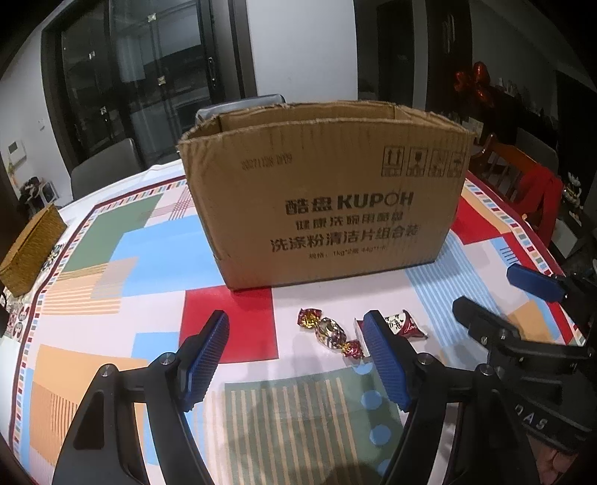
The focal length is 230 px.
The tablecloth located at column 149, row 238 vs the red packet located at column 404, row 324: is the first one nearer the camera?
no
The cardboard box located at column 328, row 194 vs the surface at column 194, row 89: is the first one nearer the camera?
yes
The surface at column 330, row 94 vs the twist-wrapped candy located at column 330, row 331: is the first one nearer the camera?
no
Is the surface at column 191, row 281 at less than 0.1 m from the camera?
no
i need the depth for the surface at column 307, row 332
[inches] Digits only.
7.5
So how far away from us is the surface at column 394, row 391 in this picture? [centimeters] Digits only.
7.1
